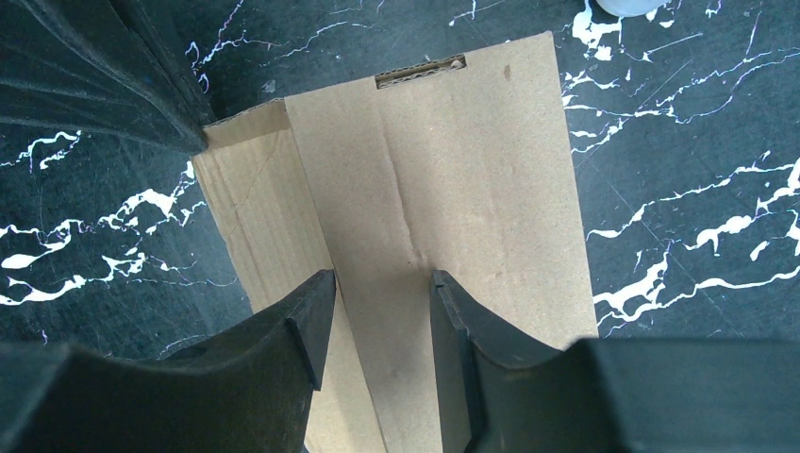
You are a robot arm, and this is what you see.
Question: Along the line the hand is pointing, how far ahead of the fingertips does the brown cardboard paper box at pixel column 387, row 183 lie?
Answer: About 0.020 m, forward only.

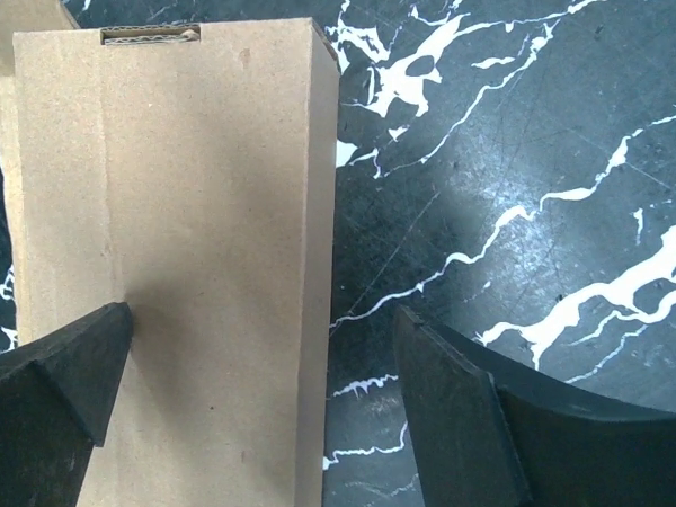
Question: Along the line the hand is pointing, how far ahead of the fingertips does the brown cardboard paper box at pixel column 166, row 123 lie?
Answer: About 0.033 m, forward only.

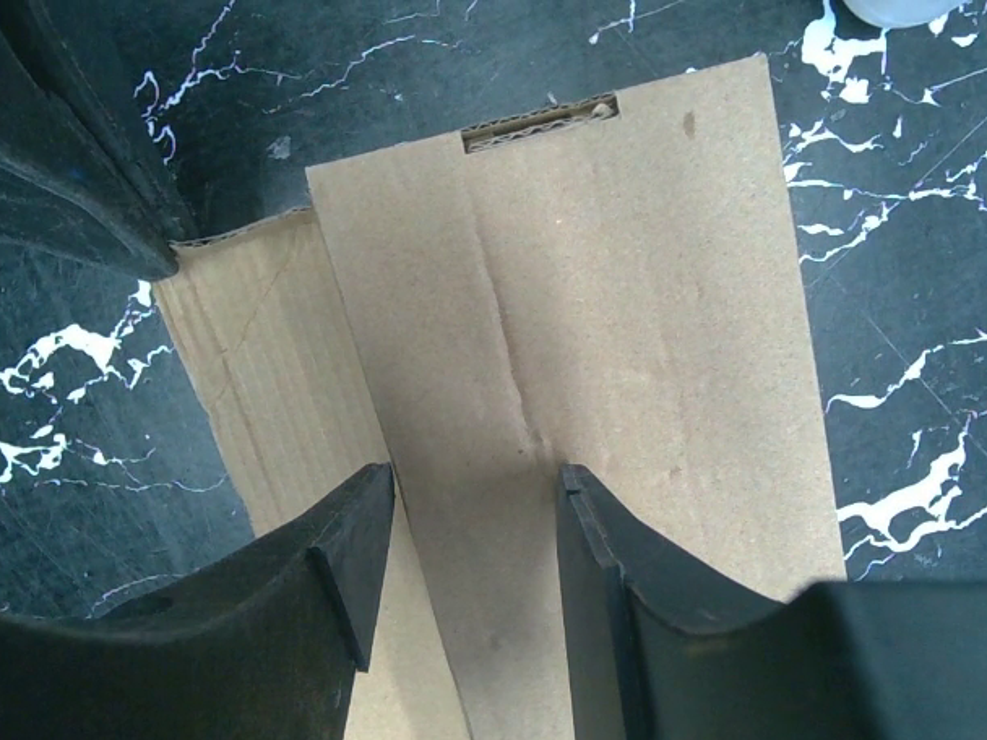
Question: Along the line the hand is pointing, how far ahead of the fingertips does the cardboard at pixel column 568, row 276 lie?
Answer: About 0.025 m, forward only.

